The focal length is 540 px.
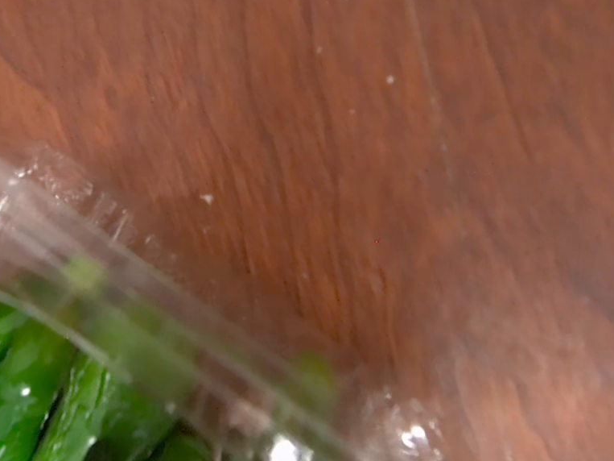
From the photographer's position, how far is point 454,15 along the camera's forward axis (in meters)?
0.089

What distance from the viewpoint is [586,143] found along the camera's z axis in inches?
3.73

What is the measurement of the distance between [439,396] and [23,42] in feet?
0.317

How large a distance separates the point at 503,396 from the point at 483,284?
2.0 cm

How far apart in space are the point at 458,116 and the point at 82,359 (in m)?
0.078

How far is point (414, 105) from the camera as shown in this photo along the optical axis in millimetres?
93

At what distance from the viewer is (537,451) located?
11.1 cm

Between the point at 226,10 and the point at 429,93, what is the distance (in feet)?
0.116

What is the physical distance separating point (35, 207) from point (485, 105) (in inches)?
3.19

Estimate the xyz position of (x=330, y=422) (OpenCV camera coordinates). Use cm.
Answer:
(0.3, 3.2, 10.7)

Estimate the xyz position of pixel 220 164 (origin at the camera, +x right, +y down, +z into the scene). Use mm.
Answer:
(-16, -11, 96)

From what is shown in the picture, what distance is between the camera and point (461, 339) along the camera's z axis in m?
0.105

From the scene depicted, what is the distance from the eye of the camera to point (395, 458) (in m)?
0.111

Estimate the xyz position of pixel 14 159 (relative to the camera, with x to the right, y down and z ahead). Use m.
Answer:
(-0.057, -0.013, 0.095)

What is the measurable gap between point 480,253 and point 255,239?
0.123ft

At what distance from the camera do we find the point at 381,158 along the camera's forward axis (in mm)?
95

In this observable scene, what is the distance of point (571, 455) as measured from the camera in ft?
0.364

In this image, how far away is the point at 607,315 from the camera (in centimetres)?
10.3
